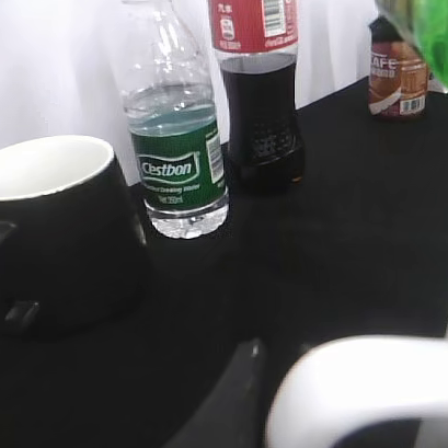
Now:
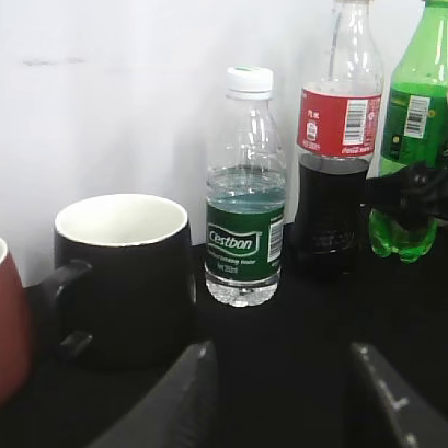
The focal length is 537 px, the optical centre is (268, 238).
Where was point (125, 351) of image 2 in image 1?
[80, 309]
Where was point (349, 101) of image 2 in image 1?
out of view
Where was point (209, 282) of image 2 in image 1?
[155, 219]
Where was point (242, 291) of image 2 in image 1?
[192, 221]
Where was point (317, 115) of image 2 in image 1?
[229, 8]
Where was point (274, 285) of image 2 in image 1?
[224, 207]
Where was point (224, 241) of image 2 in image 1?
[160, 171]
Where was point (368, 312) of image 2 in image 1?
[327, 214]
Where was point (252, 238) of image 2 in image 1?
[190, 160]
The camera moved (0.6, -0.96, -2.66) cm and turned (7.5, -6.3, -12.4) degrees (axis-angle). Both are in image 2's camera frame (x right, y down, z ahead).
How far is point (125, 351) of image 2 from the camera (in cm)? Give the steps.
In image 1: (80, 309)
Lens distortion: small
Without the rotation = (80, 309) rotated by (-7.5, 6.3, 12.4) degrees = (122, 342)
Parallax in y = 342 - 351 = -9 px, too small to triangulate
Depth ≈ 31.1 cm
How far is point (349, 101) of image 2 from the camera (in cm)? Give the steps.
In image 1: out of view, so can't triangulate
Depth ≈ 37.2 cm
